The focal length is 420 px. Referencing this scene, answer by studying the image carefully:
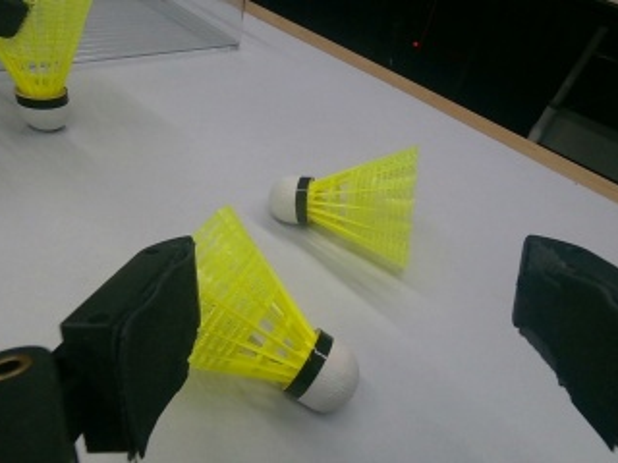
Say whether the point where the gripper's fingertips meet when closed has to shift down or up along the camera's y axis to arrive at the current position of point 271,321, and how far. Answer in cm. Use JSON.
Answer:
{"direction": "down", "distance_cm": 2.6}

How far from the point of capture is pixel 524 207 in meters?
0.313

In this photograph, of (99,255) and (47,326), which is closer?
(47,326)

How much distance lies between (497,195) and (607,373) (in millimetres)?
272

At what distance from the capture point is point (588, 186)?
1.299 ft

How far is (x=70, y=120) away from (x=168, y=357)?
0.823ft

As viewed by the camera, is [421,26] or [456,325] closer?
[456,325]

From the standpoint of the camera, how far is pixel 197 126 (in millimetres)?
300

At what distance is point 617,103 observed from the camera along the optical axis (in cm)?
136.7

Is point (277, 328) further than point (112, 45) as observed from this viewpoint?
No

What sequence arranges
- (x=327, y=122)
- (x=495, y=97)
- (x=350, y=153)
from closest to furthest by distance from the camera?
(x=350, y=153) → (x=327, y=122) → (x=495, y=97)

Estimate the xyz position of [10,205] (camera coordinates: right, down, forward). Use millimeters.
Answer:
(-147, -13, 209)

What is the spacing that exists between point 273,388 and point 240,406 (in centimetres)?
1.4

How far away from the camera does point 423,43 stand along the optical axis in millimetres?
1852

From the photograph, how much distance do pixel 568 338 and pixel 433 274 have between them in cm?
16.0

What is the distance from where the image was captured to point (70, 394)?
6.2 centimetres

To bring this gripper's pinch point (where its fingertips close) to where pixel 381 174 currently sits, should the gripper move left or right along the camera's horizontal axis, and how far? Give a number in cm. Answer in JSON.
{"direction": "right", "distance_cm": 2.4}

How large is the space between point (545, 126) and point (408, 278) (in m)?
1.558

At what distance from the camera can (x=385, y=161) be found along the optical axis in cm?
21.2

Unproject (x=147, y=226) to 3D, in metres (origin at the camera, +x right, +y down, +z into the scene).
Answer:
(-0.083, -0.002, 0.218)

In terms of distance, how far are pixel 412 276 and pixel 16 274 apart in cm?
18.8

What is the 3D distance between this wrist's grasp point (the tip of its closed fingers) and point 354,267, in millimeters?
116

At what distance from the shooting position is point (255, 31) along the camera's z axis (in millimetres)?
478

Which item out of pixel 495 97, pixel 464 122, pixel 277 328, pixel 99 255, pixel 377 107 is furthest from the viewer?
pixel 495 97

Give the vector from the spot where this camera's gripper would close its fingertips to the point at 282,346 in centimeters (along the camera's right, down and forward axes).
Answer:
(-2.1, 3.3, 3.4)

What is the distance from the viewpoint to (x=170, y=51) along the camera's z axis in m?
0.381

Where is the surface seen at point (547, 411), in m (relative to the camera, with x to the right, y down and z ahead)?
(0.107, 0.081, 0.184)
